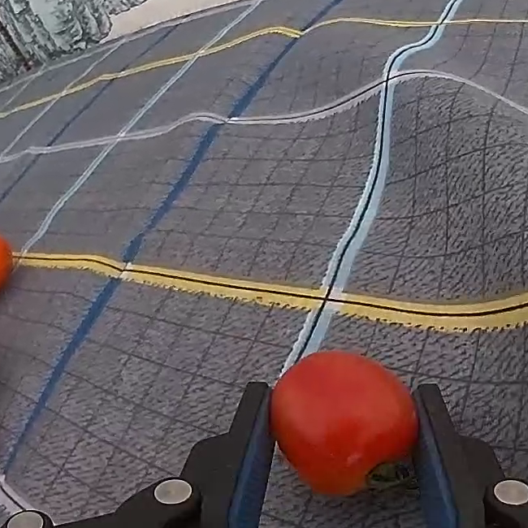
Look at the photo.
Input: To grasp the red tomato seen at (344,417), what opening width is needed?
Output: I'd put it at 1.2 inches.
